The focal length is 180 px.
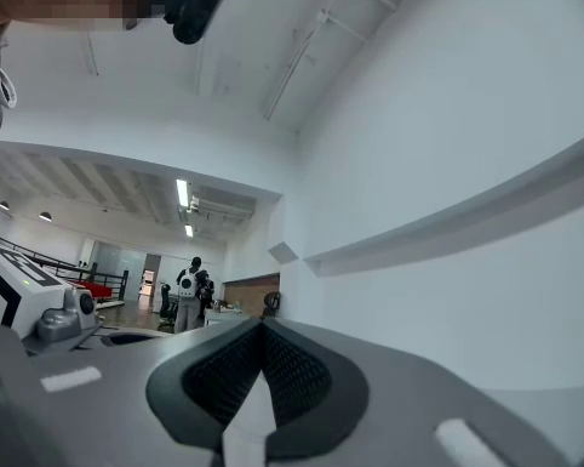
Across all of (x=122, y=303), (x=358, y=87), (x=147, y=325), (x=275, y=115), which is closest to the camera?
(x=358, y=87)

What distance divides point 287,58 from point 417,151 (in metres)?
1.67

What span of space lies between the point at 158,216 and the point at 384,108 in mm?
6104

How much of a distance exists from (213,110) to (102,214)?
5.67m

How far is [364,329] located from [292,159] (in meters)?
1.81

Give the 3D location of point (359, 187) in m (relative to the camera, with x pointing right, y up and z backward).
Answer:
(0.436, 0.292, -1.141)

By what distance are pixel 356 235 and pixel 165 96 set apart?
8.042 ft

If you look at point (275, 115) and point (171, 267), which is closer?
point (275, 115)

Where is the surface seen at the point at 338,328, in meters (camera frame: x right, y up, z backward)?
(0.359, -0.704, -1.288)

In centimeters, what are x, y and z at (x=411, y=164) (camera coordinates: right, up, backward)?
(60.5, 33.8, -81.8)

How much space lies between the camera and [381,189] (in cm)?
98.2

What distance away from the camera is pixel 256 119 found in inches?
77.90

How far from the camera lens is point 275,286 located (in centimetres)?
243.1

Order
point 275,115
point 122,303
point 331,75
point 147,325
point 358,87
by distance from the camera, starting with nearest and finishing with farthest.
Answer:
point 358,87 < point 331,75 < point 275,115 < point 147,325 < point 122,303

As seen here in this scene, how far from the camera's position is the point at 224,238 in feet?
18.48

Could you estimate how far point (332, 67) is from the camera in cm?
139.9

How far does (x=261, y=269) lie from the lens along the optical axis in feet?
8.77

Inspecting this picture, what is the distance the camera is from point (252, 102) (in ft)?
6.49

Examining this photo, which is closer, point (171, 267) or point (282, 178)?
point (282, 178)

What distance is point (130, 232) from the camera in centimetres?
439.5

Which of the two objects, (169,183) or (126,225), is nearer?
(169,183)

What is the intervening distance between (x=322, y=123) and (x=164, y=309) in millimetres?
4815

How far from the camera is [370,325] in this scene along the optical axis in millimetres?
1054
